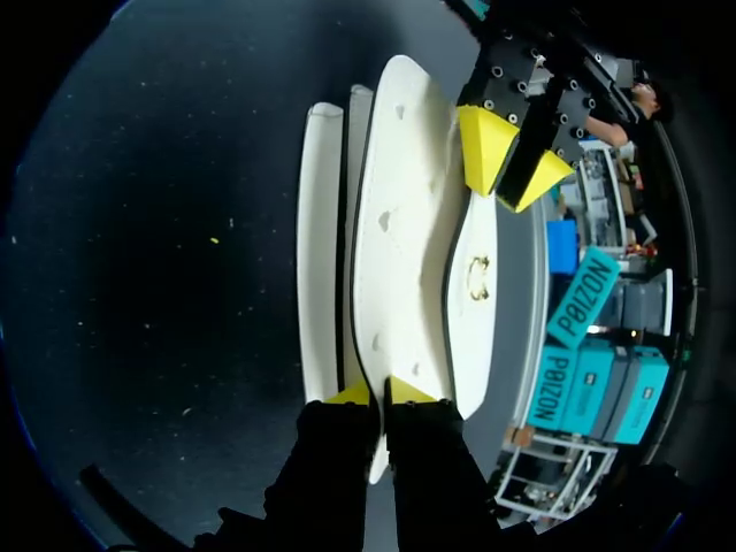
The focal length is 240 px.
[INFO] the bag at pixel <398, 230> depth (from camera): 10 centimeters
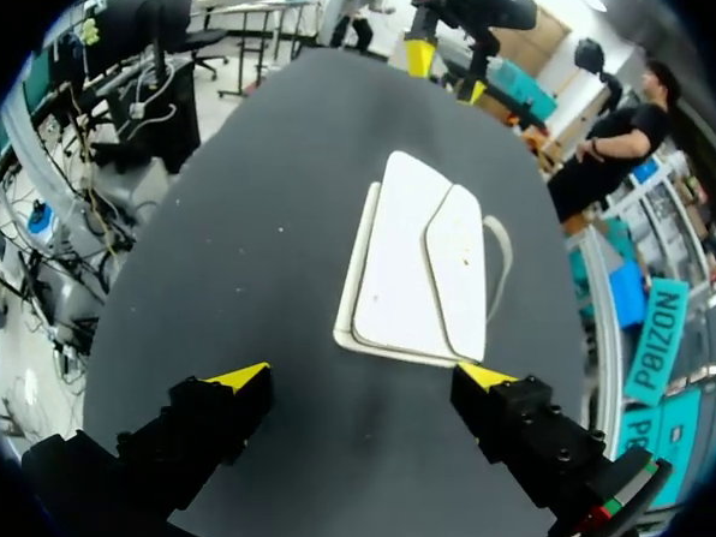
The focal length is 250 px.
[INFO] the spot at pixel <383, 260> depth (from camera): 20 centimeters
